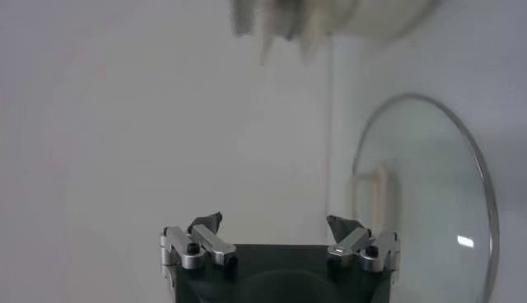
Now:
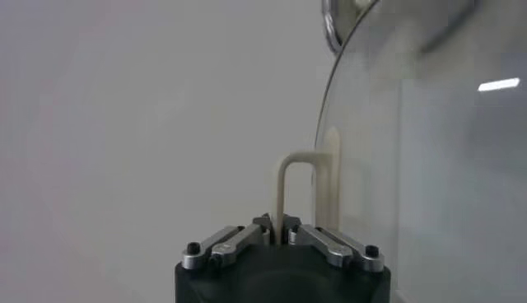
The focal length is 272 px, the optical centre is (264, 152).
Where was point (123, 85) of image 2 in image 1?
[61, 70]
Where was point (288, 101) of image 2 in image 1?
[219, 84]
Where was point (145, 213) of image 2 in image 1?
[84, 192]
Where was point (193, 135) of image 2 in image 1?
[130, 116]
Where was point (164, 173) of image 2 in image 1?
[102, 153]
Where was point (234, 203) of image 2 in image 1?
[170, 181]
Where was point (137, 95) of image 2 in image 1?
[75, 80]
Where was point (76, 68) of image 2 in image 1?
[13, 53]
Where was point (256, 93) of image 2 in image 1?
[189, 77]
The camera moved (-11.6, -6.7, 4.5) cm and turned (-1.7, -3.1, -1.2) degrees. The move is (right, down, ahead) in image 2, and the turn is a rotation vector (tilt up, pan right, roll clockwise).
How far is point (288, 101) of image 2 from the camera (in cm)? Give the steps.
Match in image 1: (219, 84)
Lens distortion: small
Without the rotation = (219, 84) rotated by (1.7, 3.1, 1.2) degrees = (235, 75)
Shift in x = 235 - 288 = -53 px
Pixels from centre = 235 - 264 = -29 px
Depth = (focal length · move right - pixels from centre · move ahead) / shift = (272 · (-11.6) - (-29) · 4.5) / (-53) = (-3155.2 - (-130.5)) / (-53) = -3024.7 / (-53) = 57.1 cm
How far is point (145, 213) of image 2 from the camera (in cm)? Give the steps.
Match in image 1: (84, 192)
Lens distortion: small
Without the rotation = (84, 192) rotated by (1.7, 3.1, 1.2) degrees = (104, 179)
Shift in x = 104 - 145 = -41 px
Pixels from centre = 104 - 264 = -160 px
Depth = (focal length · move right - pixels from centre · move ahead) / shift = (272 · (-11.6) - (-160) · 4.5) / (-41) = (-3155.2 - (-720)) / (-41) = -2435.2 / (-41) = 59.4 cm
